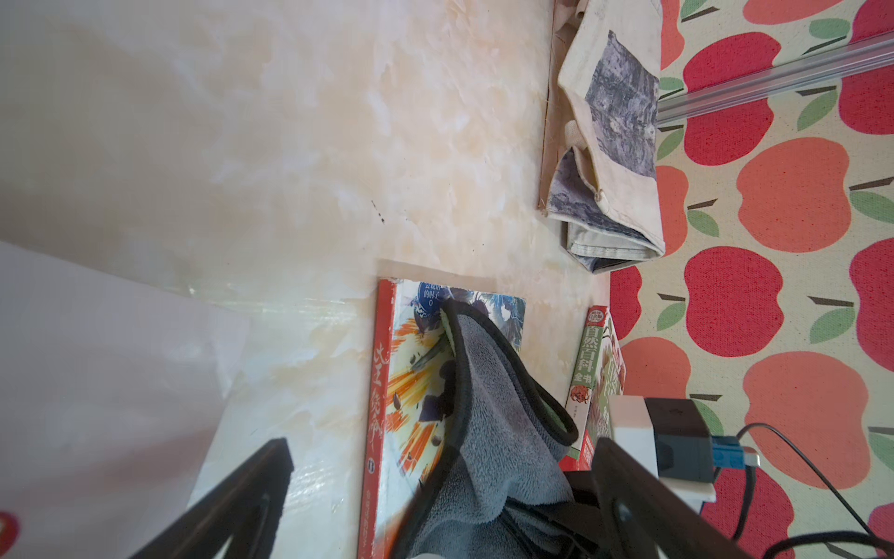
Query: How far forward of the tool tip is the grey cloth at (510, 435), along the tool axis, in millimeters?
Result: ~70 mm
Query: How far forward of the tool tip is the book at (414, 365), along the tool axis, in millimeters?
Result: ~87 mm
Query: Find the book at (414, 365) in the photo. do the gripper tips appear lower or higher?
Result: lower
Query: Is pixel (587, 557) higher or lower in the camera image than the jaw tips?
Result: lower
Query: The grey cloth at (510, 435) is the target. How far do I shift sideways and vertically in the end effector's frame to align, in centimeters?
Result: 4.3 cm right and 8.5 cm down
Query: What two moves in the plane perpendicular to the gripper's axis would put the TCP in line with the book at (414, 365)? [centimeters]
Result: 1.7 cm left and 4.7 cm down
